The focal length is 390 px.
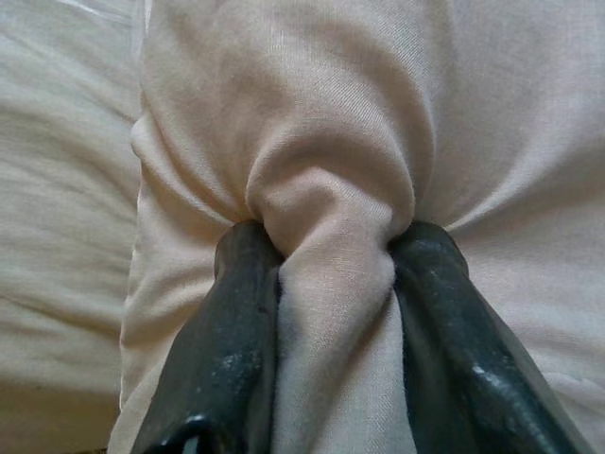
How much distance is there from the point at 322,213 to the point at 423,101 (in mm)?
28

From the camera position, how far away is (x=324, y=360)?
0.203 feet

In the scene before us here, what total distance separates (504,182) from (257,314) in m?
0.07

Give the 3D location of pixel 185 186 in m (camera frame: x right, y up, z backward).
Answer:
(-0.032, 0.011, -0.102)

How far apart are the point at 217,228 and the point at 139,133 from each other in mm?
37

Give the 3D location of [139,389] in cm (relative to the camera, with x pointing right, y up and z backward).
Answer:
(-5.0, -5.0, -11.5)

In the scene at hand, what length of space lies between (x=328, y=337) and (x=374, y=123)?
38mm

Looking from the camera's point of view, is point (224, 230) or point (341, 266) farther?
point (224, 230)

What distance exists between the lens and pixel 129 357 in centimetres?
12.4

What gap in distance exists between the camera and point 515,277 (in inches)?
3.75

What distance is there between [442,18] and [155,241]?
0.09 metres

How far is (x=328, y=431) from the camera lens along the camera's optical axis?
0.06 metres

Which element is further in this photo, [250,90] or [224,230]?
[224,230]

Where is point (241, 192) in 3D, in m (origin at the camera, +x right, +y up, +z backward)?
(-0.014, 0.008, -0.087)

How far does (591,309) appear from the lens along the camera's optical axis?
0.09 meters

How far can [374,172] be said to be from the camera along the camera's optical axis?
70mm

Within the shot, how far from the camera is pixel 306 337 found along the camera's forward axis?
6.3 cm

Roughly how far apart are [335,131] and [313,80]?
0.41 inches

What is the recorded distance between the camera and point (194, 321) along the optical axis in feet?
0.21

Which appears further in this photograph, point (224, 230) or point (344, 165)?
point (224, 230)

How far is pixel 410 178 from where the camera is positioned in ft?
0.24
